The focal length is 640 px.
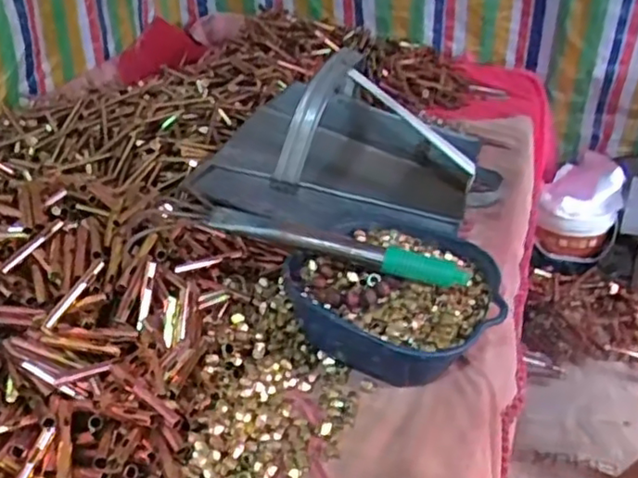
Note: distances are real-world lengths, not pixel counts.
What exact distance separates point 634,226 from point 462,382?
3.963 feet

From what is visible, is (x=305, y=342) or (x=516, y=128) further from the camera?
(x=516, y=128)

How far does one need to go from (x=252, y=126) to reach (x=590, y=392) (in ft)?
2.862

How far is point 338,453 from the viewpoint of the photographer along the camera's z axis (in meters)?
0.583

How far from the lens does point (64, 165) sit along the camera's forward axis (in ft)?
3.344

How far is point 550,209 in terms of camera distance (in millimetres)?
1577

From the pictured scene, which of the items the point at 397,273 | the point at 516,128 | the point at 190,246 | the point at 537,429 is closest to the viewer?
the point at 397,273

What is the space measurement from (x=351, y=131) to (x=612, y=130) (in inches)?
38.76

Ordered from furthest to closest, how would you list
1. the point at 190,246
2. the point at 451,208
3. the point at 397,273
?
the point at 451,208 > the point at 190,246 > the point at 397,273

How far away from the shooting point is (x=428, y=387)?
2.136 ft

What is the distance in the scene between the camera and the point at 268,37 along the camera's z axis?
54.41 inches

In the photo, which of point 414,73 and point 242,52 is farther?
point 414,73

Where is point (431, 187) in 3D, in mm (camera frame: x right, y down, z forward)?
(186, -85, 1057)

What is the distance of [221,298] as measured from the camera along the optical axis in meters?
0.675

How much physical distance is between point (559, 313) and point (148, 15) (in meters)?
1.247

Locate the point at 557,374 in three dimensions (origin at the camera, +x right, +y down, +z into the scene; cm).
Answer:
(51.0, 29.0, 136.4)

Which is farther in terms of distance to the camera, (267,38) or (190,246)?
(267,38)

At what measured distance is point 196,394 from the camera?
580 millimetres

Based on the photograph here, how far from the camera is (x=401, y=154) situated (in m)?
1.070

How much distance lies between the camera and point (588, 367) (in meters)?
1.377

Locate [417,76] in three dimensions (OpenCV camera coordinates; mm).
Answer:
(236, -389, 1525)

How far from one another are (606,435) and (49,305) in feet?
3.346

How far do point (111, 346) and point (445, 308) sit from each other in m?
0.331
